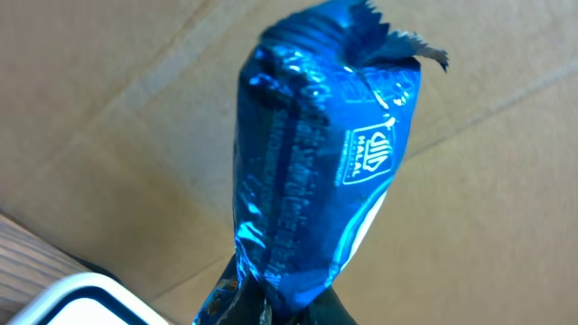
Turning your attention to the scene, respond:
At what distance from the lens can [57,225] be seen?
0.241 meters

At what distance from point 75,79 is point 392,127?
7.76 inches

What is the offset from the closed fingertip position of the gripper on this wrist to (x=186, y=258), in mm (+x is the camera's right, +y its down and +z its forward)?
(-87, 50, 160)

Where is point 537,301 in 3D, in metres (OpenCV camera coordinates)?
(0.216, 0.120, 0.249)

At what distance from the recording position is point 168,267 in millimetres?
263

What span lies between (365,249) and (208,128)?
153 millimetres

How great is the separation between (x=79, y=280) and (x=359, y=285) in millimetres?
209

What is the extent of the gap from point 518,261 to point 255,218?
257mm

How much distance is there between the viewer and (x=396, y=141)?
0.063 m

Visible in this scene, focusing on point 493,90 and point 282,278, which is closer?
point 282,278

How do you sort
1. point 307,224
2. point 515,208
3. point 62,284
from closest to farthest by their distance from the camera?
point 307,224 → point 62,284 → point 515,208

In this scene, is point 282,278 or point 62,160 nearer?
point 282,278

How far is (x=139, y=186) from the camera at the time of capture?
0.218 metres

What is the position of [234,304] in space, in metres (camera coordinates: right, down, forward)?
(-0.011, 0.030, 0.062)

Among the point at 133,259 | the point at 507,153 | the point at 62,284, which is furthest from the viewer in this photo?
the point at 133,259

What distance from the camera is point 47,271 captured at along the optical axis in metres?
0.231

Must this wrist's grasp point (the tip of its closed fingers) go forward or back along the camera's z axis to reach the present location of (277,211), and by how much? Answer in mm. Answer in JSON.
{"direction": "back", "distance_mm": 32}

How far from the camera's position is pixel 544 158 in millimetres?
181

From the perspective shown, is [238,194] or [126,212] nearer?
[238,194]

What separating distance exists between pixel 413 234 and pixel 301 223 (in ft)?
0.622

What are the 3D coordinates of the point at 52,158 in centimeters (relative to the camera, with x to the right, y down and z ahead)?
(-16.9, -0.2, 20.9)

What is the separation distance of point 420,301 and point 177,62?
27.7cm

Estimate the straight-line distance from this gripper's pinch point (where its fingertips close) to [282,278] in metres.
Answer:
0.028

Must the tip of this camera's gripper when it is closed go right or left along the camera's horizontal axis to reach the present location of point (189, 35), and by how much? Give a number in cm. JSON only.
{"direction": "left", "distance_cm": 5.3}

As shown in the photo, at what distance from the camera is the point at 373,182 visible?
6.3 cm

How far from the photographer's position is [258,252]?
68 millimetres

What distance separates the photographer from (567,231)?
0.684ft
